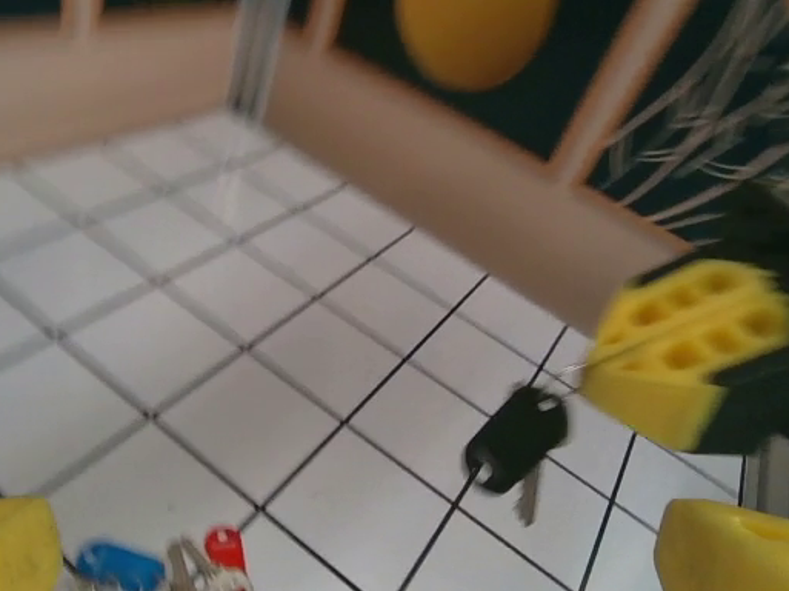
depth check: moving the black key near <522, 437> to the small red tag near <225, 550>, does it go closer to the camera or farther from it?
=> farther
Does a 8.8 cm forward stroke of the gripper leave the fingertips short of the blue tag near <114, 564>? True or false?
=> True
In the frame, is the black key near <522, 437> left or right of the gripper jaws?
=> right
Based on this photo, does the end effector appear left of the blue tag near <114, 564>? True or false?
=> False
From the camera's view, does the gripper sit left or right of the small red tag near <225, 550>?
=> right
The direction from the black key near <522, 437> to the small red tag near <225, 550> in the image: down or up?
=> down
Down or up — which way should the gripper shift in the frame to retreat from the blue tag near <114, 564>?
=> up
